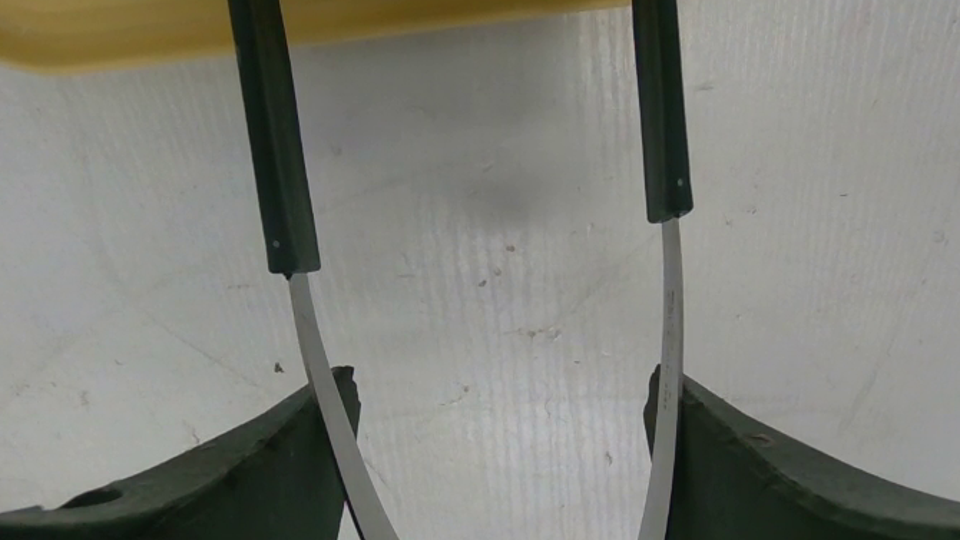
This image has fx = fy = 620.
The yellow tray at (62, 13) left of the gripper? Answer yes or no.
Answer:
yes
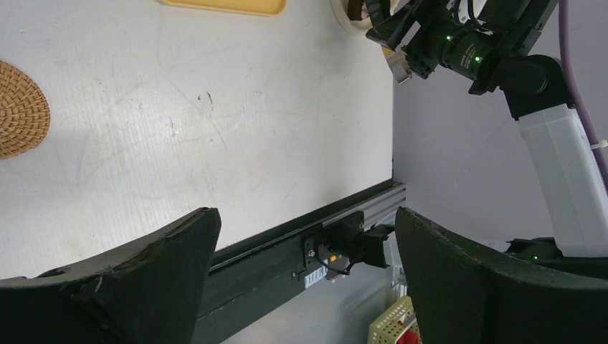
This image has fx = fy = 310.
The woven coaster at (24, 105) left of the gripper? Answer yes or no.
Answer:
yes
